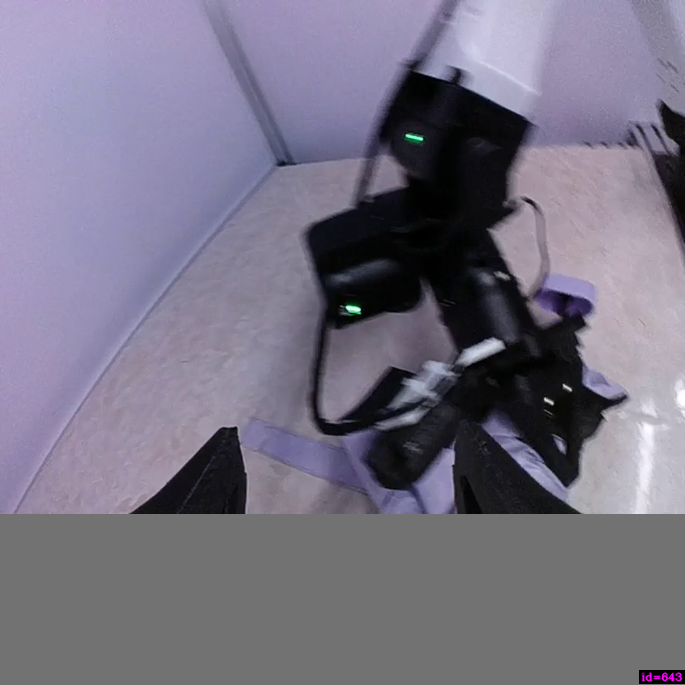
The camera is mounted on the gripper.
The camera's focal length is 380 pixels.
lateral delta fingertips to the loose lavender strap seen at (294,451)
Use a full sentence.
To line the gripper up with the loose lavender strap seen at (294,451), it needs to move 4.4 centimeters left.

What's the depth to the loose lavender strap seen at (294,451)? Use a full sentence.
The image puts the loose lavender strap seen at (294,451) at a depth of 30.5 centimeters.

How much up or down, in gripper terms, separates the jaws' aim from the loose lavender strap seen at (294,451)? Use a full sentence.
In the gripper's own frame, the loose lavender strap seen at (294,451)'s up/down displacement from the approach line is 20.1 centimeters down.

